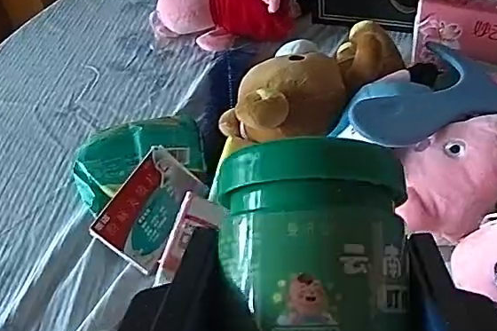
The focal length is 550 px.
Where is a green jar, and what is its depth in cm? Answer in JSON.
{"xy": [311, 236], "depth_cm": 10.2}
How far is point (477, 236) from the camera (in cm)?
34.2
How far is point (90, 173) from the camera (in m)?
0.526
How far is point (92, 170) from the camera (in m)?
0.528
